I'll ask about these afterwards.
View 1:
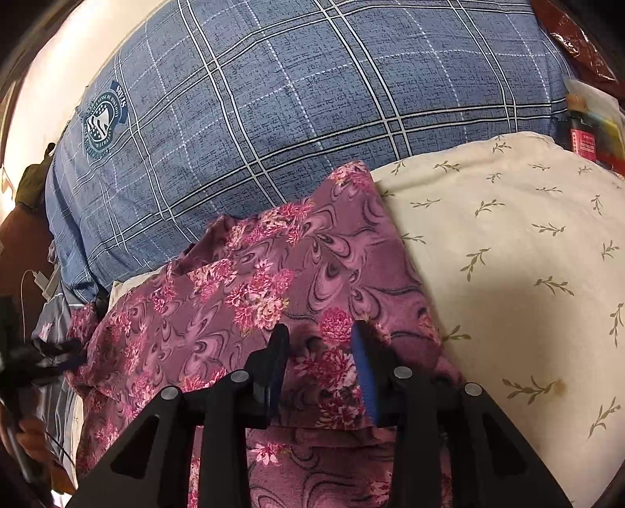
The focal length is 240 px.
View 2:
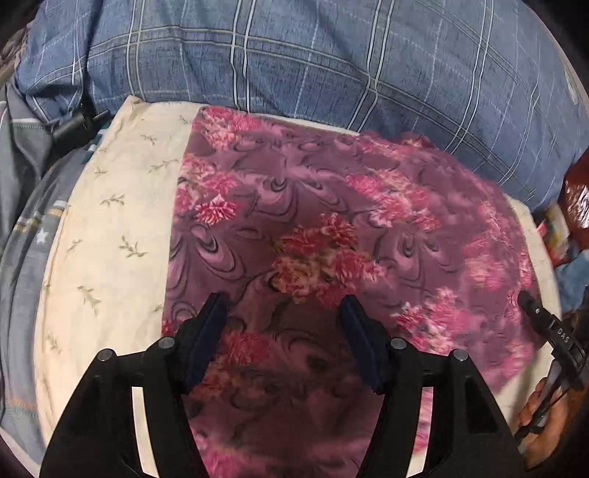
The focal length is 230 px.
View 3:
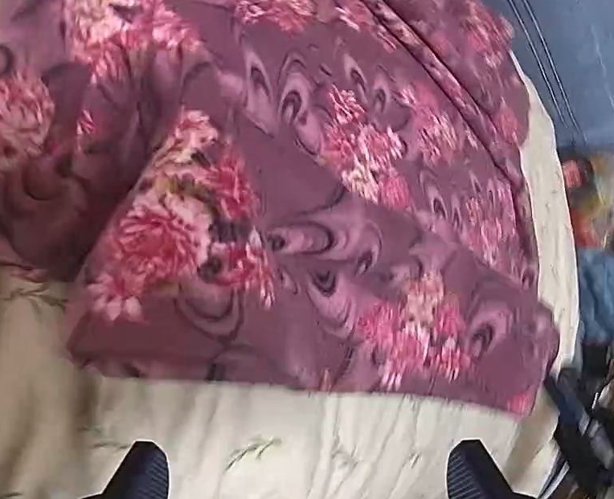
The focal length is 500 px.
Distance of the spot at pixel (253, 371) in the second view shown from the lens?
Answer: Approximately 9.8 centimeters.
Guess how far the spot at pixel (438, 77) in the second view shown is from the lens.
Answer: Approximately 17.5 centimeters.
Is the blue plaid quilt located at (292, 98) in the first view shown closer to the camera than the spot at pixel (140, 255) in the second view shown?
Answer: No.
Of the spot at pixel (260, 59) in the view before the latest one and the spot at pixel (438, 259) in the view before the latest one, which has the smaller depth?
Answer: The spot at pixel (438, 259) in the view before the latest one.
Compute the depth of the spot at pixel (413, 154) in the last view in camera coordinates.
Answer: Approximately 28.0 centimeters.
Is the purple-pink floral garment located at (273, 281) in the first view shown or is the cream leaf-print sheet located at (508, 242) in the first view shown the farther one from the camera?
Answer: The purple-pink floral garment.
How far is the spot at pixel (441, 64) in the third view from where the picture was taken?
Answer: Approximately 31.3 centimeters.
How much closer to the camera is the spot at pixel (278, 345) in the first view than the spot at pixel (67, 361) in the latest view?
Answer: 4.4 centimeters.
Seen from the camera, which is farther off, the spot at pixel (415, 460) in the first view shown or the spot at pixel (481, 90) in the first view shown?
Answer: The spot at pixel (481, 90) in the first view shown.
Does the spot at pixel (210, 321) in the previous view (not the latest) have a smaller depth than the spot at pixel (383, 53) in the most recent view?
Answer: Yes.
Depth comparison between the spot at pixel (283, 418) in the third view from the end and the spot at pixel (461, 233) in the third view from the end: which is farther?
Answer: The spot at pixel (461, 233) in the third view from the end.
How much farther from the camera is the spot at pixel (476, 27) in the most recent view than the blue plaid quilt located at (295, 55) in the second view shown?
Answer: 17.6 centimeters.
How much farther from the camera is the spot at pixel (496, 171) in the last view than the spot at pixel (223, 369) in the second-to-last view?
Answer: 28.5 centimeters.
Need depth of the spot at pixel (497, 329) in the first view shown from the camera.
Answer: Approximately 8.7 centimeters.
